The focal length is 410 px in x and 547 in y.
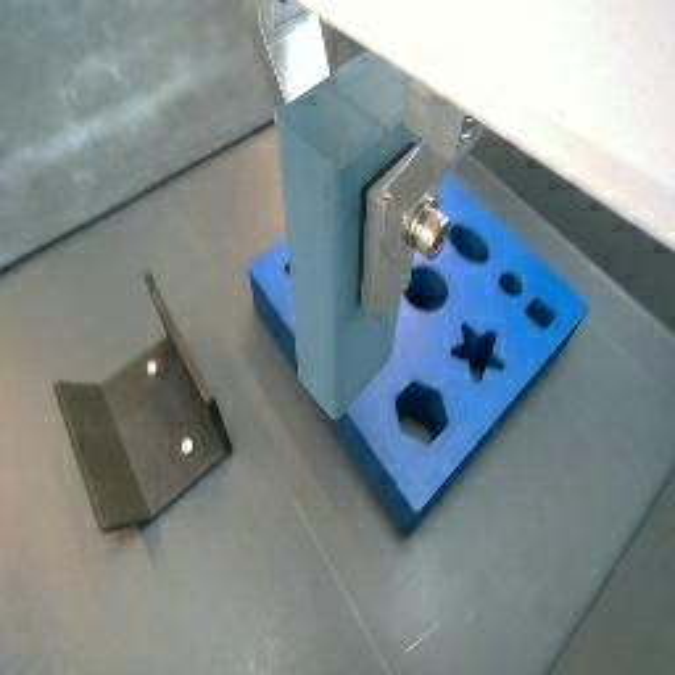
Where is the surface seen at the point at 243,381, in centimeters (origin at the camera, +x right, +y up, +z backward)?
(-8.3, -3.2, -40.0)

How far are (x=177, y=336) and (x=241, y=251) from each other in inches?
5.67

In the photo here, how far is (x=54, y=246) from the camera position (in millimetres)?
479

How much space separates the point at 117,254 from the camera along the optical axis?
47.3cm

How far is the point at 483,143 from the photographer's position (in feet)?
1.743

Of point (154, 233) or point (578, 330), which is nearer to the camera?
point (578, 330)

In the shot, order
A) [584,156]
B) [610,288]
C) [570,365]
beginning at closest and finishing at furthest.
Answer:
1. [584,156]
2. [570,365]
3. [610,288]

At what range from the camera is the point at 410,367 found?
34.8cm

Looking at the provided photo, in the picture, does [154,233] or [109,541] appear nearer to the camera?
[109,541]

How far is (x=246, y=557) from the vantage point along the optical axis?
329mm

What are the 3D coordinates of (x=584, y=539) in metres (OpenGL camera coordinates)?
(0.209, -0.125, -0.335)

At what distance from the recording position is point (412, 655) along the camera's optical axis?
0.300m

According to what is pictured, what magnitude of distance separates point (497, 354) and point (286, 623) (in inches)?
9.34

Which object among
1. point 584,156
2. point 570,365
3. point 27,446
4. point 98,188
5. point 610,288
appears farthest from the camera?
point 98,188

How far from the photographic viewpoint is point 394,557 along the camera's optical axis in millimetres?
330

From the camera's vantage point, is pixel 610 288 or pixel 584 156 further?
pixel 610 288

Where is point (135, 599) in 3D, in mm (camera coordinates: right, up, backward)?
(-150, -153, -315)

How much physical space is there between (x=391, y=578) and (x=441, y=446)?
88 millimetres

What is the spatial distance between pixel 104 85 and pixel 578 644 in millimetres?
626

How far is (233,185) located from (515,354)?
0.365m

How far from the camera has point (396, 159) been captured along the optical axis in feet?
0.381

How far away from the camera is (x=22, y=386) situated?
1.303 ft

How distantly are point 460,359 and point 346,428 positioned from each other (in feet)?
0.350
